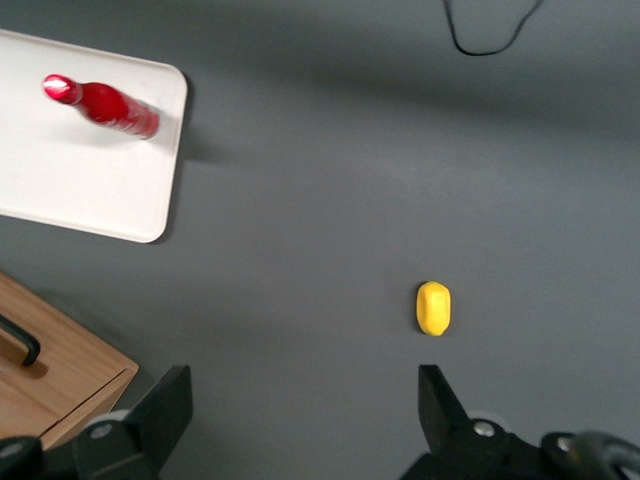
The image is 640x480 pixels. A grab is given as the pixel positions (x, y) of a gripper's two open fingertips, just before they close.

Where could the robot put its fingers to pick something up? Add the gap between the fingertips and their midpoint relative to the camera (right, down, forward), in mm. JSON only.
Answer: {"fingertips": [[76, 119], [90, 77]], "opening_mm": 49, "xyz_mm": [-267, -157, 422]}

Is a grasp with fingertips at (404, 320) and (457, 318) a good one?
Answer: Yes

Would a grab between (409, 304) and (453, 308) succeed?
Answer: Yes

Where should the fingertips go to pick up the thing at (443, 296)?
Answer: [[410, 306], [451, 306]]

